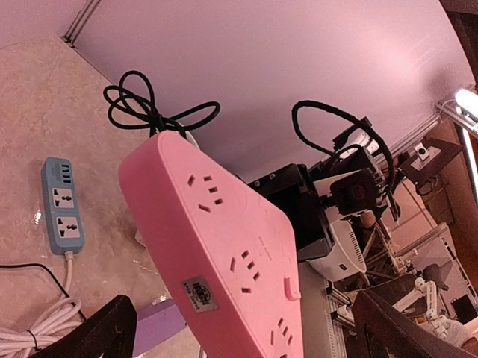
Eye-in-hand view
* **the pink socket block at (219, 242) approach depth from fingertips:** 2.5 cm.
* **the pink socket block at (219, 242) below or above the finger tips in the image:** Above.
